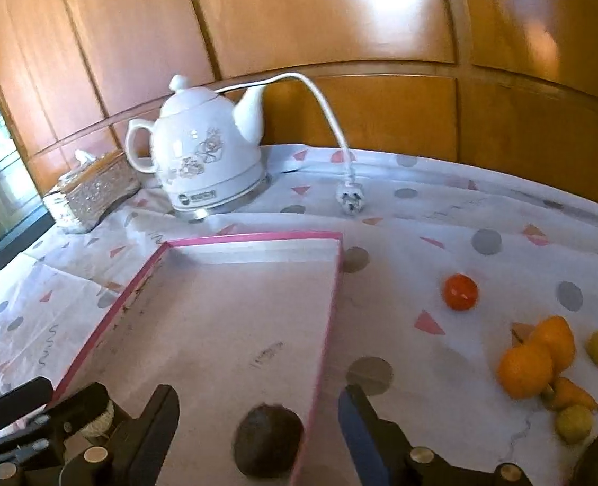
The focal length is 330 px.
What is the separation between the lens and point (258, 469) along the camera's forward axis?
128 millimetres

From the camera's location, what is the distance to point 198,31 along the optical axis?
45.2cm

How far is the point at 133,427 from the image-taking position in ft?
0.240

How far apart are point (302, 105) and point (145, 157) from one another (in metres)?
0.431

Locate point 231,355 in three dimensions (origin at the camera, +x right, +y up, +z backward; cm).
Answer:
(-4.7, -8.0, -21.9)

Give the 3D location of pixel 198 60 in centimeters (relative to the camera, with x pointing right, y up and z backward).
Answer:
(-15.8, 32.7, -48.7)

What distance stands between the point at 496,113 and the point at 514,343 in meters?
0.295

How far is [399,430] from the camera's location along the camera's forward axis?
3.16 inches

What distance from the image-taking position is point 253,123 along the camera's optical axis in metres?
0.402

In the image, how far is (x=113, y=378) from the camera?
21.2 centimetres

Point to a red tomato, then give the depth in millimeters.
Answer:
(460, 291), 222 millimeters

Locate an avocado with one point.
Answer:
(596, 471)

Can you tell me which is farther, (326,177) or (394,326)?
(326,177)

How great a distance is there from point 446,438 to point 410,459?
114 mm

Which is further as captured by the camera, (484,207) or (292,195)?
(292,195)

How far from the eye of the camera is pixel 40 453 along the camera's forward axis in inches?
2.67

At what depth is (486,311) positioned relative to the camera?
22.5cm

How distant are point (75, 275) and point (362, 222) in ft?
1.239

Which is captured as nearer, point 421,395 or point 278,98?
point 421,395
